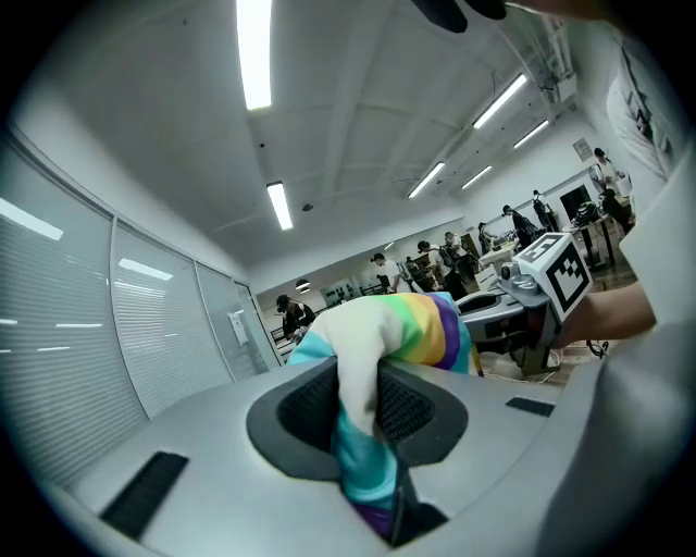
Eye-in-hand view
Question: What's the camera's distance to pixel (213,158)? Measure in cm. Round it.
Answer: About 142 cm

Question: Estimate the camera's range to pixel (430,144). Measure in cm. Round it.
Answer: About 286 cm

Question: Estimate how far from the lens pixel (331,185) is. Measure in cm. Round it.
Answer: About 334 cm

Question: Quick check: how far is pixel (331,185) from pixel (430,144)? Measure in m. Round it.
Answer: About 2.45 m

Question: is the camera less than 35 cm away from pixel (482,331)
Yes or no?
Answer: Yes

